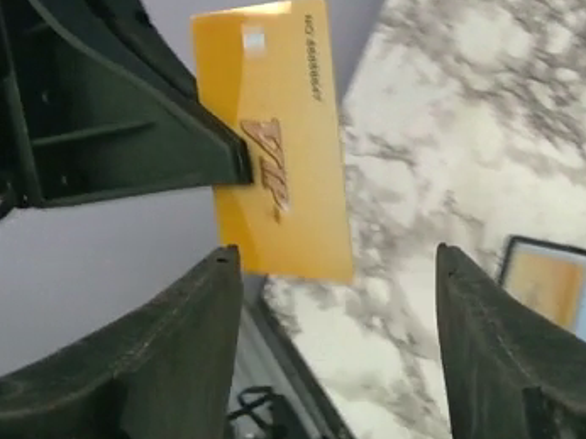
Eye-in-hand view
further back: the surface at (539, 360) or the surface at (329, 411) - The surface at (329, 411).
measured depth of the surface at (304, 394) - 0.652 metres.
Distance (the surface at (95, 229), the surface at (329, 411)) - 0.342 metres.
Euclidean the surface at (324, 295)–the surface at (4, 160) - 0.457 metres.
the surface at (87, 417) distance from viewpoint - 0.069 metres.
farthest of the surface at (95, 229) and the surface at (4, 160) - The surface at (95, 229).
distance from the surface at (87, 417) to the surface at (304, 394) - 0.603 metres.
